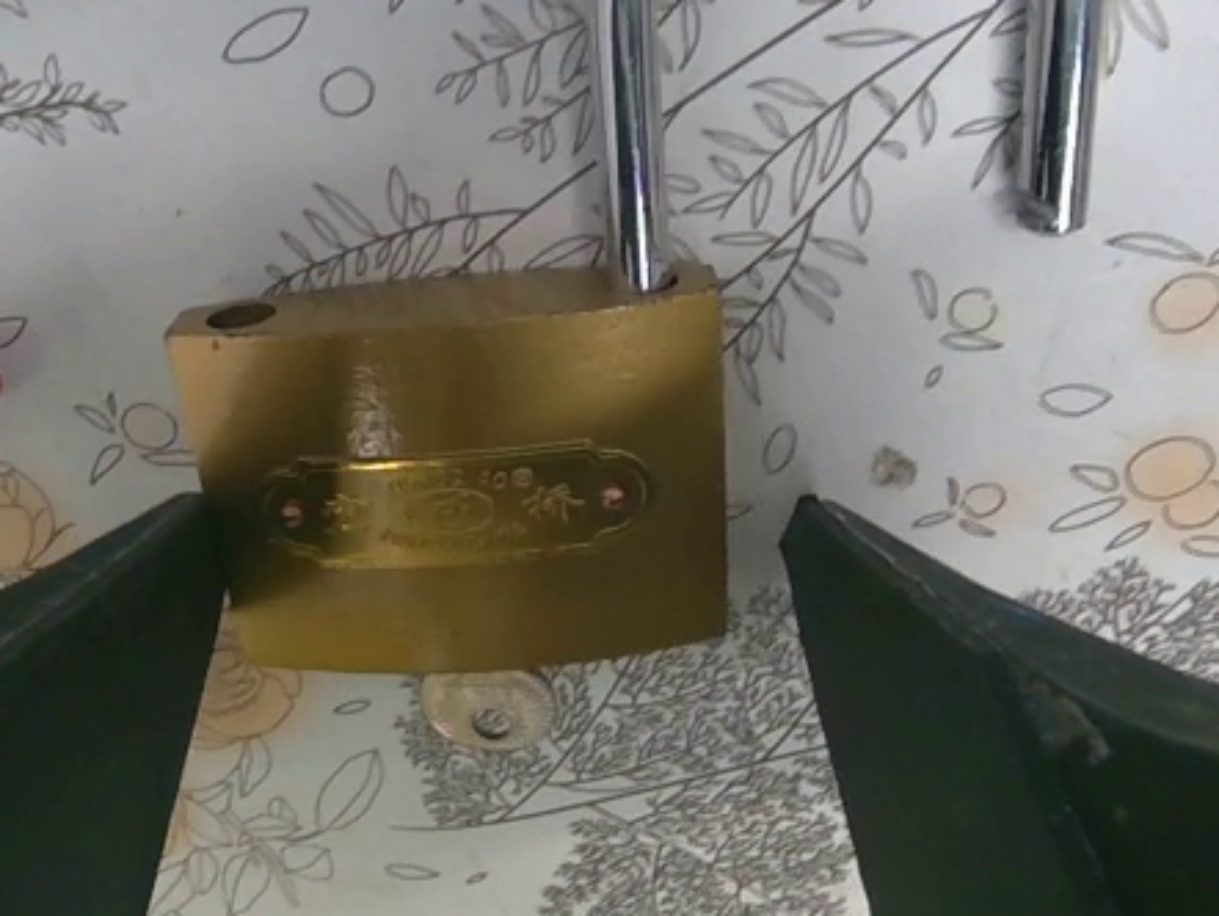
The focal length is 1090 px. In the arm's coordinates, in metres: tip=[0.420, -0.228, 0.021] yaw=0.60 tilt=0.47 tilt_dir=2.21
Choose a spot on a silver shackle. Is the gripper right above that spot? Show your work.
Silver shackle: pixel (1071, 17)
Going straight down, the gripper lands at: (509, 524)
Offset right in the picture ≈ 0.062 m
Offset up in the picture ≈ 0.066 m
Picture right, in the arm's axes = (cos(yaw), sin(yaw)) = (cos(0.60), sin(0.60)) = (0.825, 0.565)
Picture up, in the arm's axes = (-sin(yaw), cos(yaw)) = (-0.565, 0.825)
Move = offset right * picture right + offset up * picture up = 0.062 * (0.825, 0.565) + 0.066 * (-0.565, 0.825) = (0.014, 0.089) m
New position = tip + move = (0.420, -0.228) + (0.014, 0.089) = (0.434, -0.139) m
Distance to move = sqrt(0.014^2 + 0.089^2) = 0.090 m
Lined up (within 0.02 m)? 0.090 >= 0.02, so no
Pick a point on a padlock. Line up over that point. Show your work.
Padlock: pixel (464, 473)
Going straight down, the gripper lands at: (509, 524)
Offset right in the picture ≈ -0.005 m
Offset up in the picture ≈ 0.016 m
Picture right, in the arm's axes = (cos(yaw), sin(yaw)) = (cos(0.60), sin(0.60)) = (0.825, 0.565)
Picture up, in the arm's axes = (-sin(yaw), cos(yaw)) = (-0.565, 0.825)
Move = offset right * picture right + offset up * picture up = -0.005 * (0.825, 0.565) + 0.016 * (-0.565, 0.825) = (-0.013, 0.010) m
New position = tip + move = (0.420, -0.228) + (-0.013, 0.010) = (0.407, -0.218) m
Distance to move = sqrt((-0.013)^2 + 0.010^2) = 0.016 m
Already lined up (within 0.02 m)? 0.016 < 0.02, so yes
